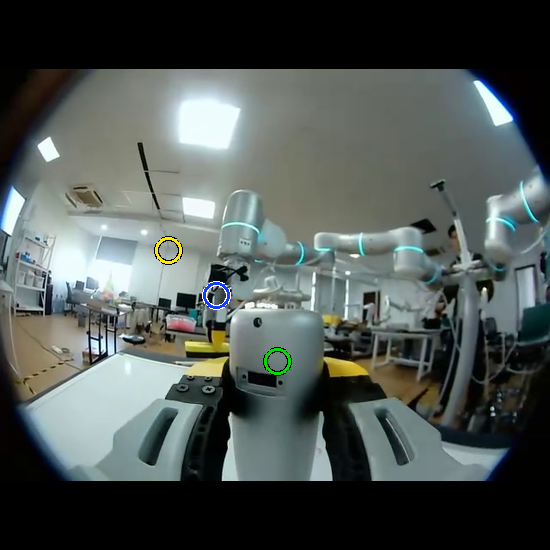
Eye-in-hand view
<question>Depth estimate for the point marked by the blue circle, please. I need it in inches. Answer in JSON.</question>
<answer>{"result_in": 14.7}</answer>
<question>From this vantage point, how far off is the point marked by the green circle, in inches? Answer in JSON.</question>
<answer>{"result_in": 2.9}</answer>
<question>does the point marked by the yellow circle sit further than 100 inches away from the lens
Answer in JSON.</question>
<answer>{"result": true}</answer>
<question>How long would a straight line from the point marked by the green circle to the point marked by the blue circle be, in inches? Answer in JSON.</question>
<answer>{"result_in": 13.0}</answer>
